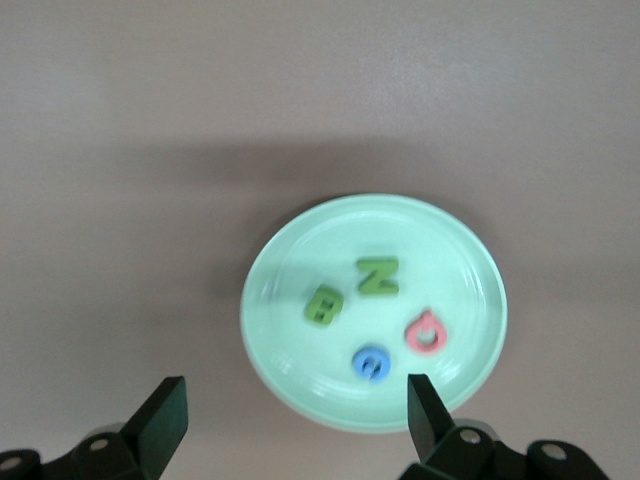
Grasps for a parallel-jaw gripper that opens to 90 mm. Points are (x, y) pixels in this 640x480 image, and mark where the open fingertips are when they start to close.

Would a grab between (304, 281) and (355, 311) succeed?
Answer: Yes

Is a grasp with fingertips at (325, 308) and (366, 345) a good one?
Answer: No

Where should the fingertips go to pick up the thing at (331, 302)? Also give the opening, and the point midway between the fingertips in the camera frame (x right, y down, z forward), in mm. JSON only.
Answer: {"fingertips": [[298, 288], [347, 321]], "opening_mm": 48, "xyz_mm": [1, 52, 314]}

